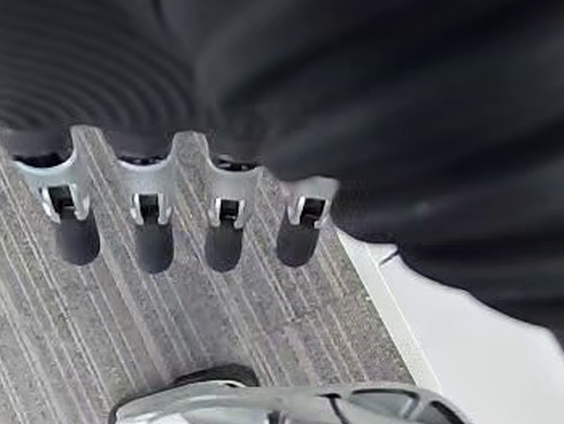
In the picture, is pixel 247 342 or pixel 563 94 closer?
pixel 563 94

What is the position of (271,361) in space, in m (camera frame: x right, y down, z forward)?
(-0.012, 0.180, 0.571)

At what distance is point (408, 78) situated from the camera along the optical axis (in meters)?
0.065

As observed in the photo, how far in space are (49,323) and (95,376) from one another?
9.1cm

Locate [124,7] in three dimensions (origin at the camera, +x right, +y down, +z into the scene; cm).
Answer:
(-2.1, -2.7, 6.8)

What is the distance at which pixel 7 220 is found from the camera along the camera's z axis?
0.609m

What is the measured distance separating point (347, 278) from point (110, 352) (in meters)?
0.305

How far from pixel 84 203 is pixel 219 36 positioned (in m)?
0.090

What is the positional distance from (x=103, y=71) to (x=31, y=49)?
0.035 feet

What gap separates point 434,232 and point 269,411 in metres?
0.040

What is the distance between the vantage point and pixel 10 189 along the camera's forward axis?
0.617 metres

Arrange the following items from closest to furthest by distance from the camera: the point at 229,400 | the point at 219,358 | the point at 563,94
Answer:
the point at 563,94 → the point at 229,400 → the point at 219,358

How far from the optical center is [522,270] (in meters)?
0.076

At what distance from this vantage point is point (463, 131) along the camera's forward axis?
67mm

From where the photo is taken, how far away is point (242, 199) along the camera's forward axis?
0.516ft

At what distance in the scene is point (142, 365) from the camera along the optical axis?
571 mm

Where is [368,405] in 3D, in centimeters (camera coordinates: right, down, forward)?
(2.3, 5.3, 13.1)

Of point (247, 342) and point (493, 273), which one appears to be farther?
point (247, 342)

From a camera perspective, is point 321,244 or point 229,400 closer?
point 229,400

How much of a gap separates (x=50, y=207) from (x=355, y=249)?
479mm

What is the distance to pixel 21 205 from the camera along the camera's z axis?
2.009 feet

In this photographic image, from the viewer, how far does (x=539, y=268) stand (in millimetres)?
75

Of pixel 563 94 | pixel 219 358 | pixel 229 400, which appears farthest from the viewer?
pixel 219 358
